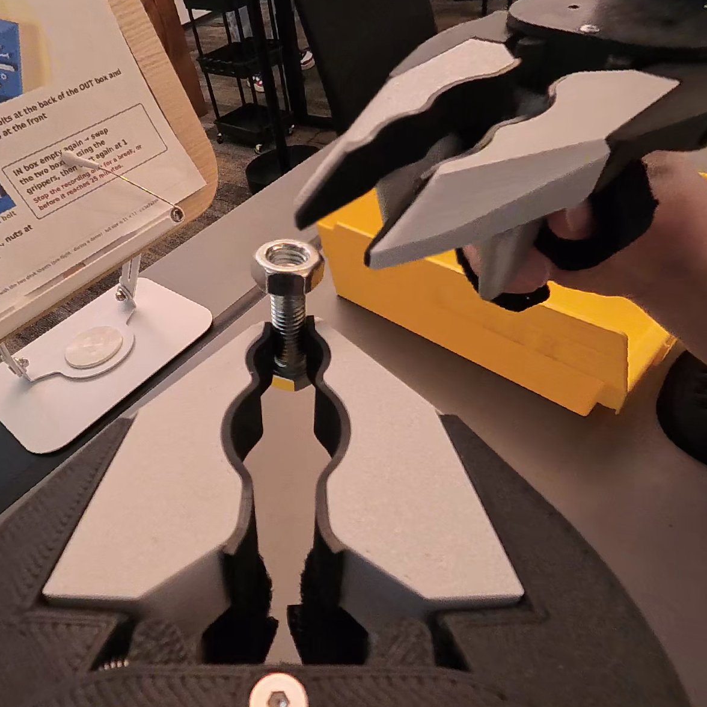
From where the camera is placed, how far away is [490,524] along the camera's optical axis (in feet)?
0.250

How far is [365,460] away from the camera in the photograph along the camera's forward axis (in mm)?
86

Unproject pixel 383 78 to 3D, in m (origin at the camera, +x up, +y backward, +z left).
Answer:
(0.581, -1.067, -0.053)

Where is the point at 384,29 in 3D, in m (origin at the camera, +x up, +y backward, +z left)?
(0.674, -1.053, -0.053)

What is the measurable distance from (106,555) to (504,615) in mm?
54

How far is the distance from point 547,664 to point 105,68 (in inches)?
17.91

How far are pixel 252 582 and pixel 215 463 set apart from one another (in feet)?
0.907

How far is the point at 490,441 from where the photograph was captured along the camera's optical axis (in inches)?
15.43

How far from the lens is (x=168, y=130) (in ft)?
1.325

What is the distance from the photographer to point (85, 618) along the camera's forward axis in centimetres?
5.7

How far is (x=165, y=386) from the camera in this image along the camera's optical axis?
1.489 feet

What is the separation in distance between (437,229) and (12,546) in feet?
0.350

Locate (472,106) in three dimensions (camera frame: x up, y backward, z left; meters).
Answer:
(0.079, -0.166, -0.036)

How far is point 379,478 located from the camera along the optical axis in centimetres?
8.2

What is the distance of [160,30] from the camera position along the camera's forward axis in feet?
8.477

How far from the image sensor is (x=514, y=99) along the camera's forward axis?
0.171 m
